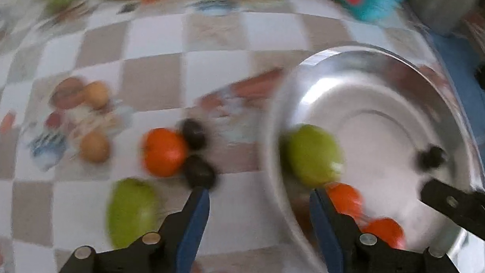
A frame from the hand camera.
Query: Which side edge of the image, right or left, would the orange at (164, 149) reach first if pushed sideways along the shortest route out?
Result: left
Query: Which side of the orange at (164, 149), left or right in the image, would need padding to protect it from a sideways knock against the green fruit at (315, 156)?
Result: right
